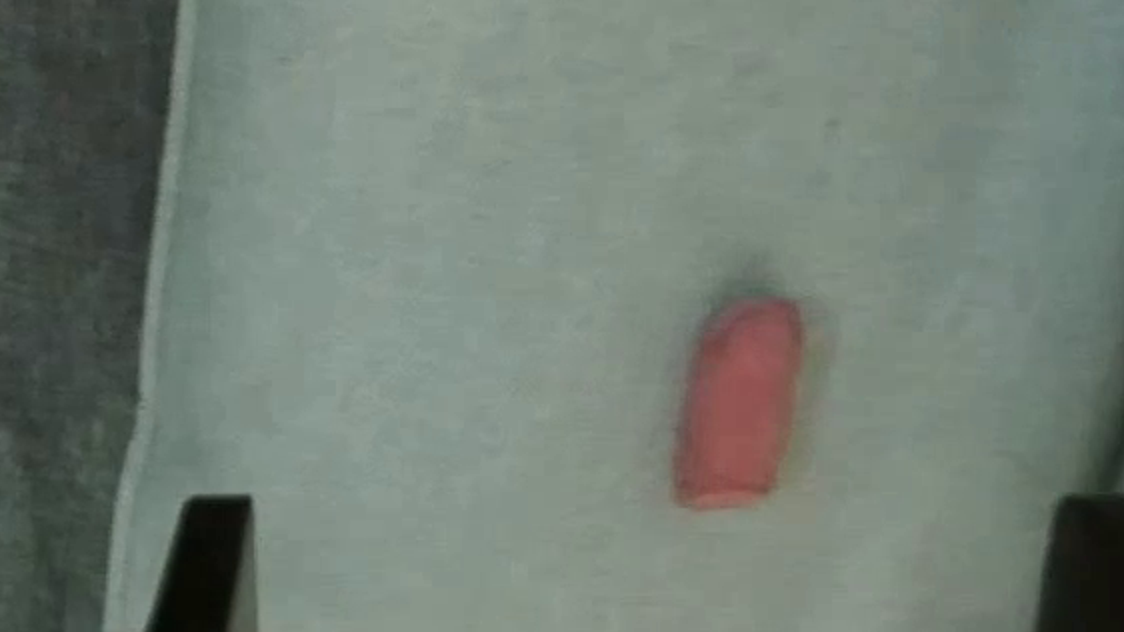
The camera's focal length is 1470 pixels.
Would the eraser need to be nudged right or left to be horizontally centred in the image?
left
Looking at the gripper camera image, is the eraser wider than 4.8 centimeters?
no
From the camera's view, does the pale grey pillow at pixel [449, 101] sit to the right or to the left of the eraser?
left
